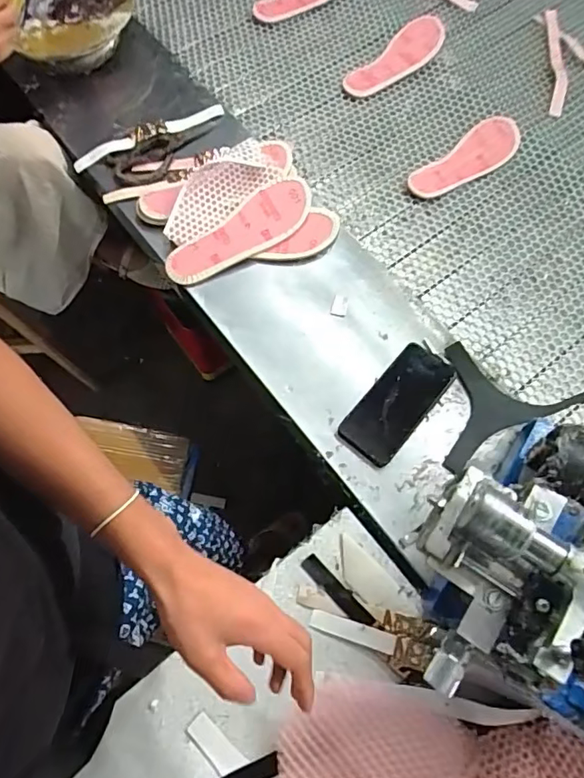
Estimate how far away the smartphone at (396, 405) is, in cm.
66.3
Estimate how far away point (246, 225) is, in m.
0.730
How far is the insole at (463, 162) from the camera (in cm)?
84.0
